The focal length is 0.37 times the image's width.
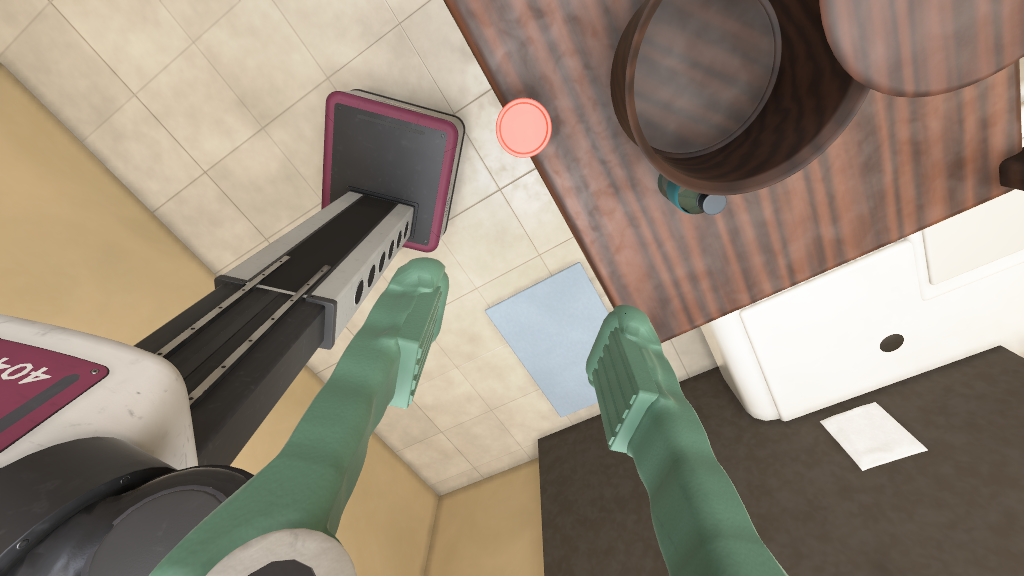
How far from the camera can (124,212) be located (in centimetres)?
147.3

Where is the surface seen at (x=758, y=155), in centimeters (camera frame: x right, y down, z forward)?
(34.1, -18.3, 56.4)

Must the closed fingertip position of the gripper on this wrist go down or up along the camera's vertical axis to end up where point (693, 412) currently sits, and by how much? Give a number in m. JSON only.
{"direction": "down", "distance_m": 0.019}

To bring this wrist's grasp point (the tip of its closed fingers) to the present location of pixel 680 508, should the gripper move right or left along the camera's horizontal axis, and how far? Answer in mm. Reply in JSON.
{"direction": "right", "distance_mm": 30}

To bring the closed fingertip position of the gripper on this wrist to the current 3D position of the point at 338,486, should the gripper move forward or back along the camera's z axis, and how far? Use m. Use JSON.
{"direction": "back", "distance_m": 0.071}

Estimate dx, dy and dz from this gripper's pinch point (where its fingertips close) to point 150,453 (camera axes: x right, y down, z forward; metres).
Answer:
(-0.260, 0.106, 0.154)

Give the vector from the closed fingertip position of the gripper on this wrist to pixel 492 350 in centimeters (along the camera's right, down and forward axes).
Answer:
(-9.1, 26.9, 169.6)

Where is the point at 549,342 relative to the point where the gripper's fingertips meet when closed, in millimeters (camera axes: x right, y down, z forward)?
(161, 227, 1650)

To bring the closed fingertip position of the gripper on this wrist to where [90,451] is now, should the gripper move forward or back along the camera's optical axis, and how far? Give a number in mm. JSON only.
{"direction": "forward", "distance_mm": 102}

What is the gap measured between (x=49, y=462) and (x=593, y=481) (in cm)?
175.6

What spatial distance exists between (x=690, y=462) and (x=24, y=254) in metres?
1.80

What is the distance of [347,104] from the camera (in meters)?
1.16

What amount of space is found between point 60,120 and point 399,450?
74.00 inches

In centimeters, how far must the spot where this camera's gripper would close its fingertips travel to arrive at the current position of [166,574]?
10.0

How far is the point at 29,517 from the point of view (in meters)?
0.20

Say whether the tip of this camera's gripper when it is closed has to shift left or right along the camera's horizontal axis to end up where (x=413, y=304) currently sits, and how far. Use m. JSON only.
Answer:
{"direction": "left", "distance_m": 0.029}

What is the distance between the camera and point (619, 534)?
4.857ft

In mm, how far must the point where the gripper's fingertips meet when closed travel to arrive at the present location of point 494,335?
1673

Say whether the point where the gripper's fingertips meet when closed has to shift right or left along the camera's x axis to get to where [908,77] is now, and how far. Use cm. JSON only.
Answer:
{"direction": "right", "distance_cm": 42.8}

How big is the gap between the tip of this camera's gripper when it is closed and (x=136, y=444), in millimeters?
312
